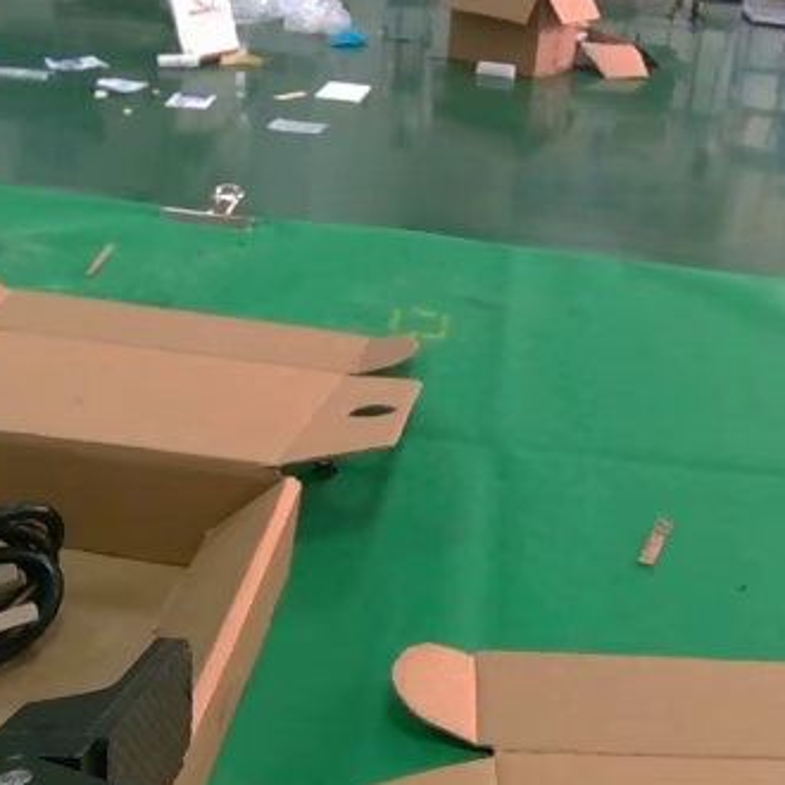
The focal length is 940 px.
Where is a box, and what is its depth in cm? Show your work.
Position in the image: (515, 24)
Edge pixels: (450, 19), (577, 34)
Span in pixels = √((577 − 450)² + (34 − 19)²) = 128 px
True span ≈ 58.4 cm
Distance from the camera = focal length × true span ÷ span in pixels = 940 × 58.4 ÷ 128 = 428.9 cm
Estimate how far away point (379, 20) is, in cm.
488.9
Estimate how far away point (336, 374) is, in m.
0.552
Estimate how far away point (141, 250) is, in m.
0.690
